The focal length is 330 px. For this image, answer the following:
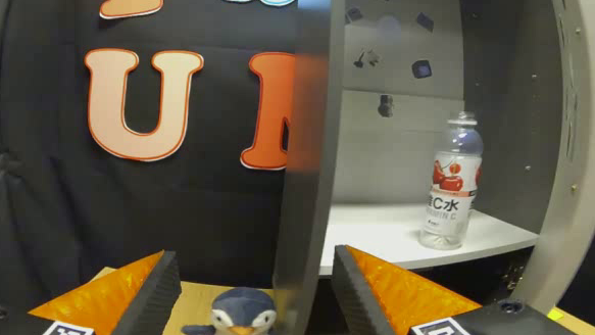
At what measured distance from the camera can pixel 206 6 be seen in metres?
0.71

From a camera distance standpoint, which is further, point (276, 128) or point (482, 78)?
point (276, 128)

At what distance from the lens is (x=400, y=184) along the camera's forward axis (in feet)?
2.22

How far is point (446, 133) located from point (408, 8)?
1.313 ft

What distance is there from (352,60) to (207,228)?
22.01 inches

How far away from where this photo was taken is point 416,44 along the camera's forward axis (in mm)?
631

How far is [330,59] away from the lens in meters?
0.30

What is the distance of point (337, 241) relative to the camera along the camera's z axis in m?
0.43

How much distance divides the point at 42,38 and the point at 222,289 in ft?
3.02

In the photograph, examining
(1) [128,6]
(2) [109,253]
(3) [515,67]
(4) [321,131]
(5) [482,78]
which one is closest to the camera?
(4) [321,131]

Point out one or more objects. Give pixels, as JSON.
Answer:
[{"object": "cabinet", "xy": [315, 72]}]

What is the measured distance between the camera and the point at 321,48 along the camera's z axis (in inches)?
13.67

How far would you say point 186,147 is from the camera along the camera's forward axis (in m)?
0.75

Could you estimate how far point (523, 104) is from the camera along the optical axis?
0.47 m

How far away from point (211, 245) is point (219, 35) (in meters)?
0.60

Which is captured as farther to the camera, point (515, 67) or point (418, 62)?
point (418, 62)

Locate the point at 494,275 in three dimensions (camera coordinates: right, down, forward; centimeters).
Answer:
(34.3, 23.0, 46.9)

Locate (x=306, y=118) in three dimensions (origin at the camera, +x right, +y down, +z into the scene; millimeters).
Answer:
(13, -73, 437)
